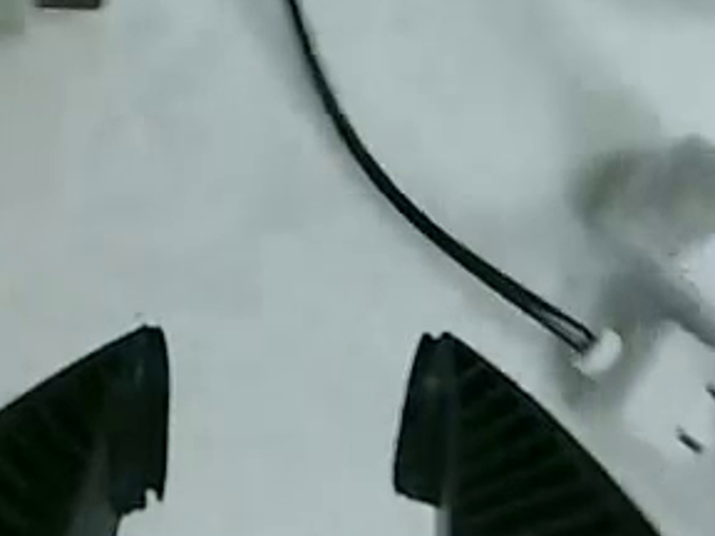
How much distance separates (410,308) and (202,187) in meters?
0.05

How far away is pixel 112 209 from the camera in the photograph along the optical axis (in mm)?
241

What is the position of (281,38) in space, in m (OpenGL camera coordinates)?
(-0.017, 0.052, -0.254)

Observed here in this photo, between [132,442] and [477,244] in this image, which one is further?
[477,244]

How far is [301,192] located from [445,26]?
53mm

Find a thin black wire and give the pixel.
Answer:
[371, 172]

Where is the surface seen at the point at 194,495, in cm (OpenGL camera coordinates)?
(-3.5, -4.9, -24.2)

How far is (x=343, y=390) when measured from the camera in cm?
25.3

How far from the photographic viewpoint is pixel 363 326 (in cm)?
25.5

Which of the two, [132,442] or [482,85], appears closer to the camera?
[132,442]

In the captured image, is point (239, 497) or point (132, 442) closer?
point (132, 442)

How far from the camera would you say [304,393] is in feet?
0.82

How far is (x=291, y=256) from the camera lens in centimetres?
25.2

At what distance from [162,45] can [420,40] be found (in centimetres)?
6.0

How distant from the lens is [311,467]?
0.25 m

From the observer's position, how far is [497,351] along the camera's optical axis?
26.3 cm

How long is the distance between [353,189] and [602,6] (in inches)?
3.01

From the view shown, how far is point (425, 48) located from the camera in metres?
0.26
